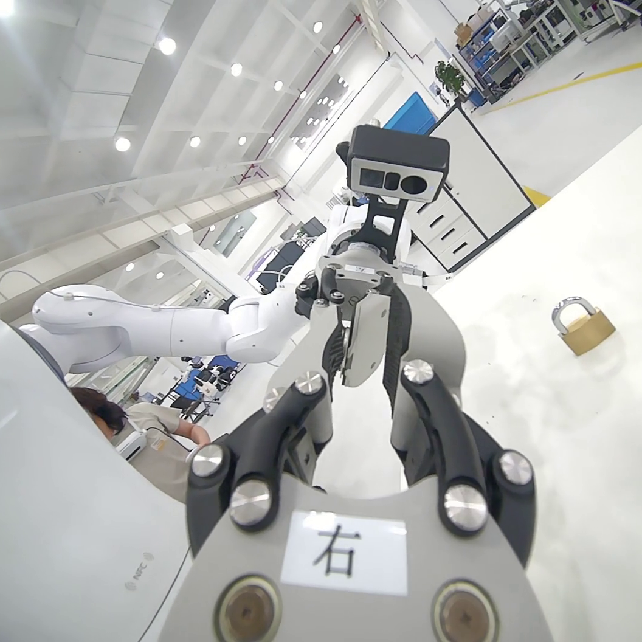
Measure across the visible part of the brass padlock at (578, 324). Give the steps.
Real size ≈ 4.2 cm
Endpoints: (562, 338), (597, 308)
Apparent size = √((597 − 562)² + (338 − 308)²) = 46 px
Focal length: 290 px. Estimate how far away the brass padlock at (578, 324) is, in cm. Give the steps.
Depth = focal length × real size ÷ apparent size = 290 × 4.2 ÷ 46 = 26.5 cm
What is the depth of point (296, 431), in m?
0.078
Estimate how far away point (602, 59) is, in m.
3.033
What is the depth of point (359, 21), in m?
5.686
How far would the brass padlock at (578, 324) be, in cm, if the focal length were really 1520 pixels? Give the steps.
Depth = focal length × real size ÷ apparent size = 1520 × 4.2 ÷ 46 = 138.8 cm
